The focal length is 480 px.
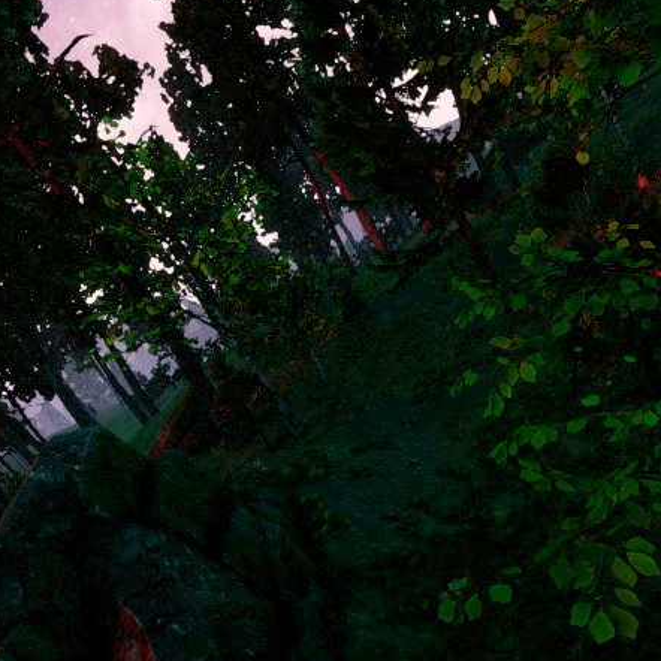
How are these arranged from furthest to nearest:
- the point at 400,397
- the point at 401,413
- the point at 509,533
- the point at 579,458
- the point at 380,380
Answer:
the point at 380,380 > the point at 400,397 > the point at 401,413 > the point at 579,458 > the point at 509,533

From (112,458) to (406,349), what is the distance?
2060 centimetres

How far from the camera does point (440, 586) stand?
742cm

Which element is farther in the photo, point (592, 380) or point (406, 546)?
point (592, 380)

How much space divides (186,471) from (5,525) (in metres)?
2.79

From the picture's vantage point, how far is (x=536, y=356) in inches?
140

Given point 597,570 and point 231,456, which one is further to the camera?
point 231,456

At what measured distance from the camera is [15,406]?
5477 centimetres

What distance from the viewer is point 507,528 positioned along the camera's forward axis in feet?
26.5

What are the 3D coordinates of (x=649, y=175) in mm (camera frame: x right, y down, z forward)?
(15611, -7400, 23710)

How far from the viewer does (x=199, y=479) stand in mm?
8382

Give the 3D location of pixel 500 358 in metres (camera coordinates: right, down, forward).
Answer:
(1.33, 0.23, 3.69)

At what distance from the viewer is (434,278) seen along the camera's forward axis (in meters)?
29.5

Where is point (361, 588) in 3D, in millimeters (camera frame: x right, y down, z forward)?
(537, 4516, 7849)

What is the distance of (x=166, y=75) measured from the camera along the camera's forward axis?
68.5 metres

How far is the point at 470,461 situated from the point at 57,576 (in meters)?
10.9

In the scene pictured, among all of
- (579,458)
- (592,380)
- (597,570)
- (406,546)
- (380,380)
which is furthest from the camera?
(380,380)

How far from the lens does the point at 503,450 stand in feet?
10.8

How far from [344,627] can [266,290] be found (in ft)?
39.6

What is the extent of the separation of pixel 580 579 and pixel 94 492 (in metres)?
6.98

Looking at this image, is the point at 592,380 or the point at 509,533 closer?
the point at 509,533

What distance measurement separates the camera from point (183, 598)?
221 inches

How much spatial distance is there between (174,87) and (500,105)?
61907mm
